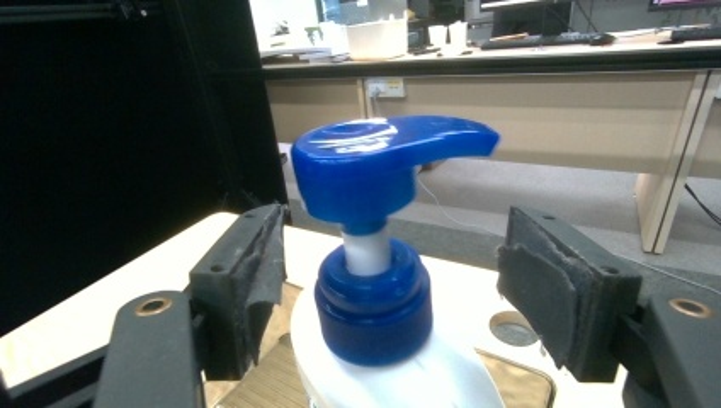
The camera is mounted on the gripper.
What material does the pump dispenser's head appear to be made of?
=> The pump dispenser's head appears to be made of plastic.
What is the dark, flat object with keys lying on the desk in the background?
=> It appears to be a computer keyboard.
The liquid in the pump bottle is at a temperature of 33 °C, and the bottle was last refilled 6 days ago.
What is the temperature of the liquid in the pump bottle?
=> 33 °C
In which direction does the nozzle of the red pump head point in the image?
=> The pump head is blue rather than red, and its nozzle points to the right.
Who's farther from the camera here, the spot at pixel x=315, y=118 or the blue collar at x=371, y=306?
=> spot at pixel x=315, y=118
